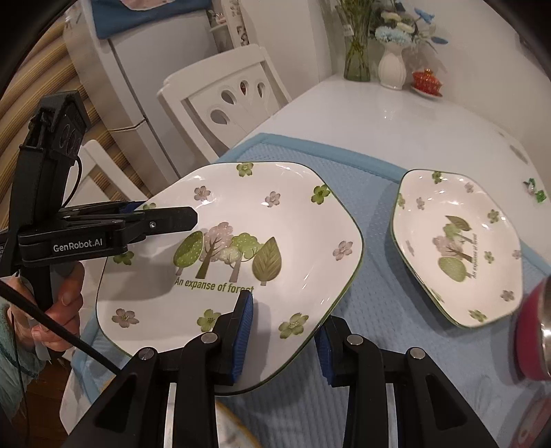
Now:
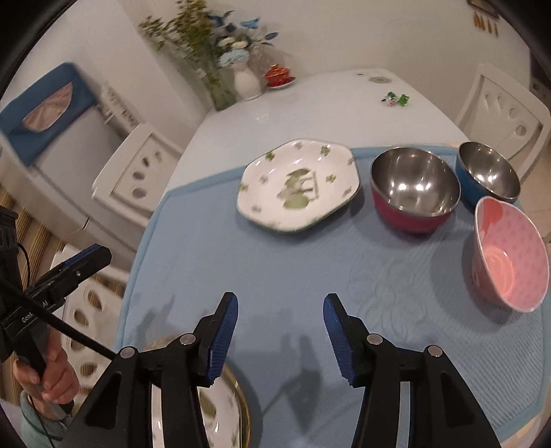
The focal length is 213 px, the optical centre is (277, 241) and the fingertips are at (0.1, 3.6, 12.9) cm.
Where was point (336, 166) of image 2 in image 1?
[498, 246]
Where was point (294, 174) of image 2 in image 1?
[455, 221]
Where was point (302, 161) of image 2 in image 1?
[464, 208]
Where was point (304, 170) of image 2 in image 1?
[465, 223]
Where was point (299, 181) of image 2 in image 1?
[460, 237]
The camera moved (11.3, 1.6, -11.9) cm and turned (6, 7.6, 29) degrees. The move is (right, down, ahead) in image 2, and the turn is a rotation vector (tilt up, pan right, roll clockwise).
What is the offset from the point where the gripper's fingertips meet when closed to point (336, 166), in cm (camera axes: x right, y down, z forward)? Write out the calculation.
In image 1: (498, 246)
Lens distortion: too large to triangulate
Depth by eye ≈ 28.8 cm
Right of the camera ≈ 8.6 cm
Down from the camera ≈ -10.8 cm
Offset = (right, down, depth) - fingertips = (8.6, -10.8, 28.8) - (0.1, 3.6, 12.9) = (8.5, -14.4, 15.9) cm
Between the fingers? no
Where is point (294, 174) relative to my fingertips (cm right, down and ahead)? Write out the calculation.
In image 1: (455, 221)
Lens distortion: too large to triangulate
Depth by eye ≈ 31.6 cm
Right of the camera ≈ 2.7 cm
Down from the camera ≈ -10.3 cm
Offset = (right, down, depth) - fingertips = (2.7, -10.3, 31.6) - (0.1, 3.6, 12.9) = (2.6, -13.9, 18.7) cm
Between the fingers? no
